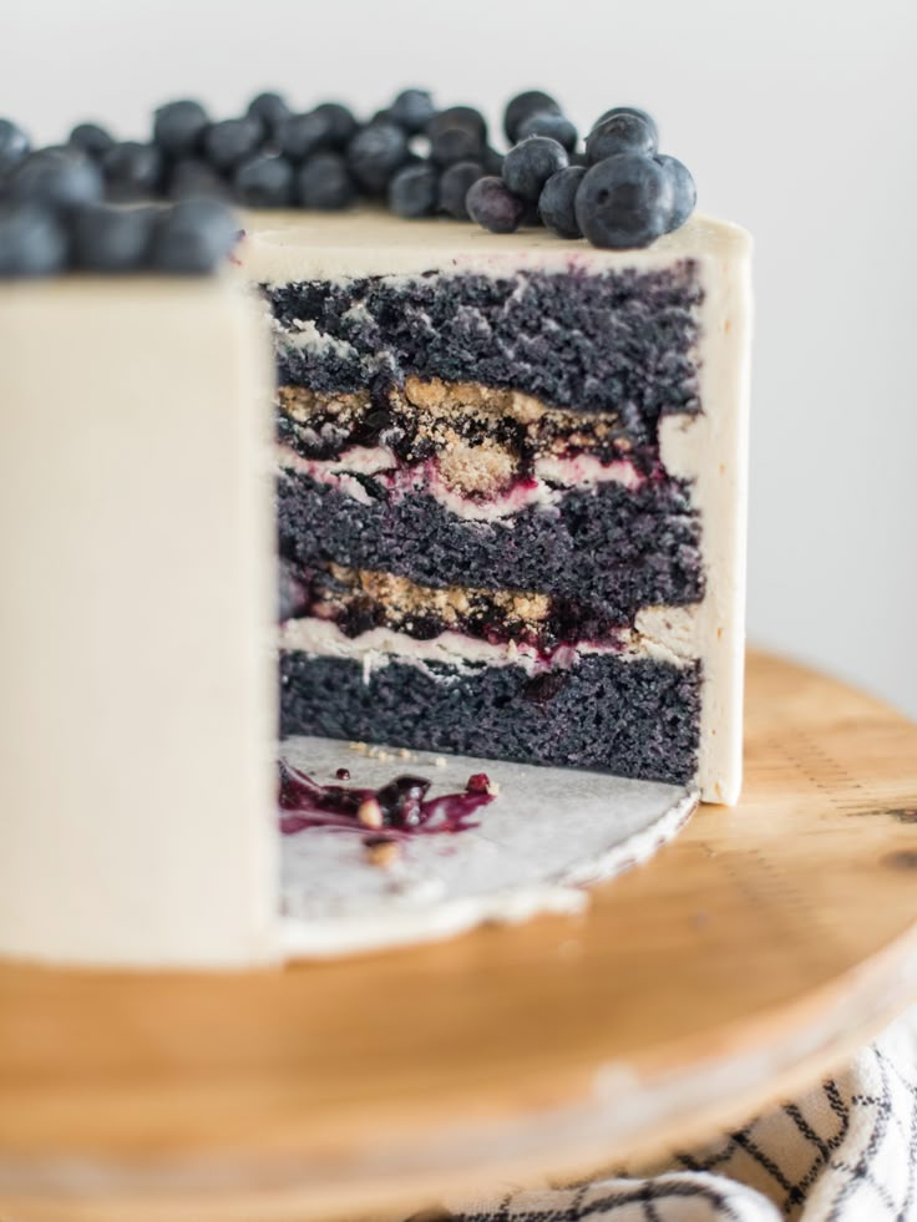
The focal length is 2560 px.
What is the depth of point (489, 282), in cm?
44.9
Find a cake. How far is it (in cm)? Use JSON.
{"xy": [513, 493], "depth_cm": 46.4}
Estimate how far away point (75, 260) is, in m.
0.370
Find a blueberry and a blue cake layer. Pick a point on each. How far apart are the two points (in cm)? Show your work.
Blueberry: pixel (624, 202), depth ≈ 43.6 cm
Blue cake layer: pixel (506, 334), depth ≈ 45.2 cm
Offset in the image plane ≈ 2.9 cm
Depth offset = 45.2 − 43.6 = 1.6 cm
Straight-line distance = √(offset in the image plane² + depth offset²) = √(2.9² + 1.6²) = 3.3 cm
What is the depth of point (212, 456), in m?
0.367
